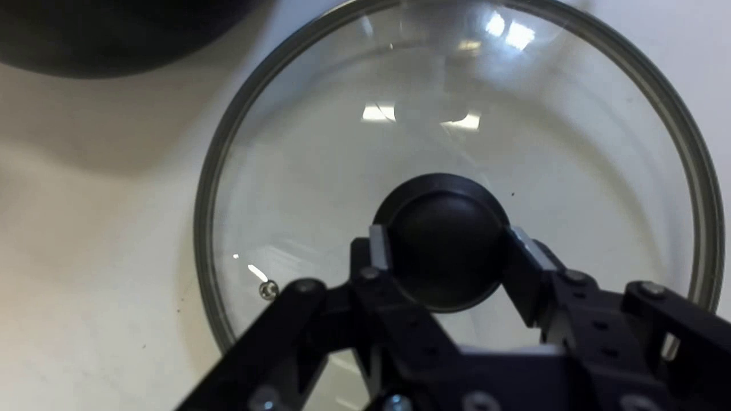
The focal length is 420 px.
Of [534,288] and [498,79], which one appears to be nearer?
[534,288]

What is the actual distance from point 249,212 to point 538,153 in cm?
16.1

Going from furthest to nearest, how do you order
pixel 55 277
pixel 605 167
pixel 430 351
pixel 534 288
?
pixel 55 277 → pixel 605 167 → pixel 534 288 → pixel 430 351

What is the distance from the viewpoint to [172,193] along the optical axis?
248 millimetres

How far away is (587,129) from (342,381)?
0.617ft

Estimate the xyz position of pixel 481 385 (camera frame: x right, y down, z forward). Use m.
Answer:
(0.021, 0.033, 0.077)

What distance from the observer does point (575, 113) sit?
0.723ft

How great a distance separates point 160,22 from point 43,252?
169mm

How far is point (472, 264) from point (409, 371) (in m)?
0.080

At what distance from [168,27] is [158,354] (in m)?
0.179

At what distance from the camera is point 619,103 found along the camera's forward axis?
0.219 meters

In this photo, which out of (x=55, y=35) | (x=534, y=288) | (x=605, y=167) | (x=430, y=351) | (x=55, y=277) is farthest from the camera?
(x=55, y=277)

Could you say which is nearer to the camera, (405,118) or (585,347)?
(585,347)

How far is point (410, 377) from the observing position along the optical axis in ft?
0.274

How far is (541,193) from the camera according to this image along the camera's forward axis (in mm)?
221

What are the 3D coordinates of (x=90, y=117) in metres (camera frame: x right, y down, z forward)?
(-0.167, -0.054, 0.255)

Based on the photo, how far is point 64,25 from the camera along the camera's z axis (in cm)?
16.4

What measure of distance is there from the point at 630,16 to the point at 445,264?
17.8cm

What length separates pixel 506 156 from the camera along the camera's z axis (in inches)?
8.79

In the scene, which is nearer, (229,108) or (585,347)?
(585,347)

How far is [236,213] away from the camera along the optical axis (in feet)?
0.784

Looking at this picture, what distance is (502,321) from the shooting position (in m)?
0.223

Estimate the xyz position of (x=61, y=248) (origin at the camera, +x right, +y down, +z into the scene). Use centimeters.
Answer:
(-18.4, 2.6, 25.4)
